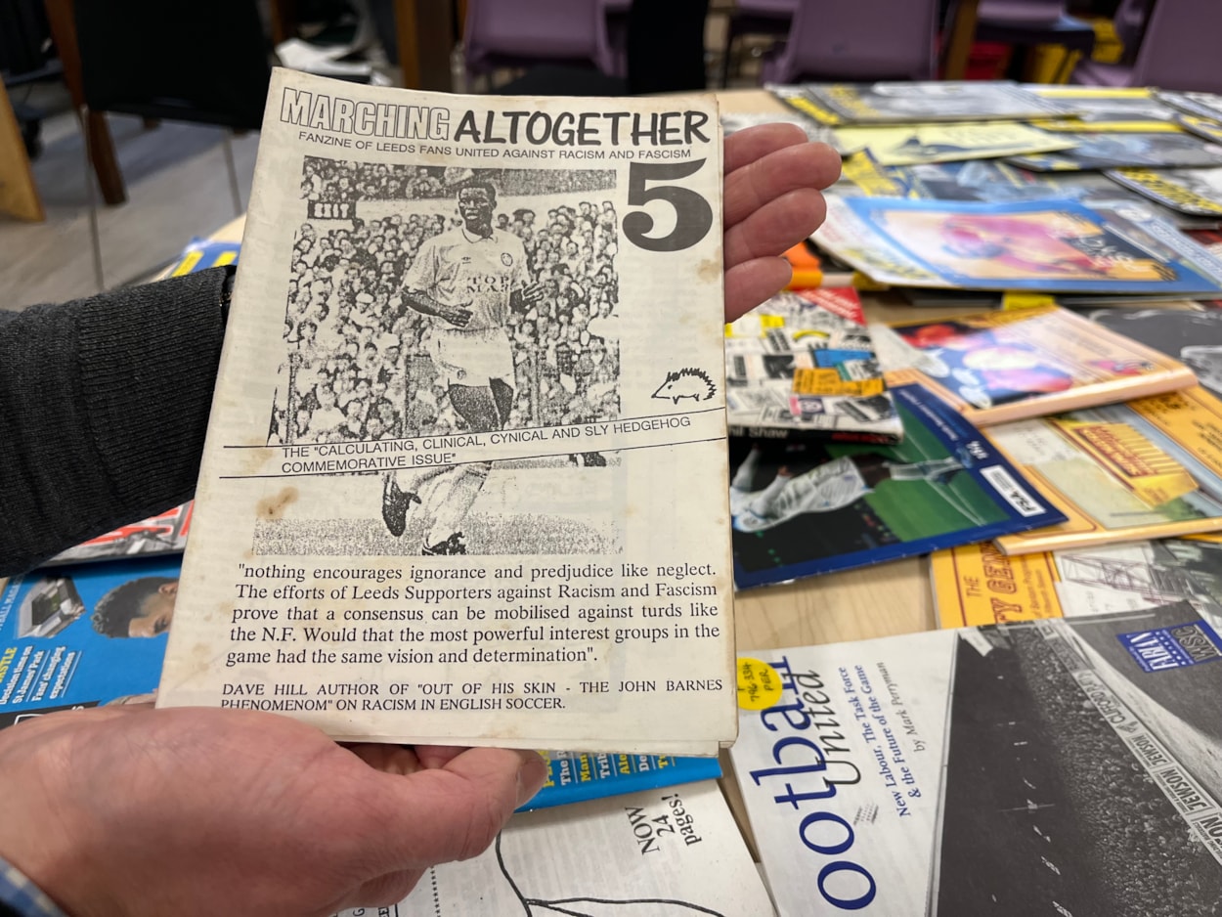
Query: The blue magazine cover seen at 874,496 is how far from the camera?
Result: Roughly 52.9 centimetres.
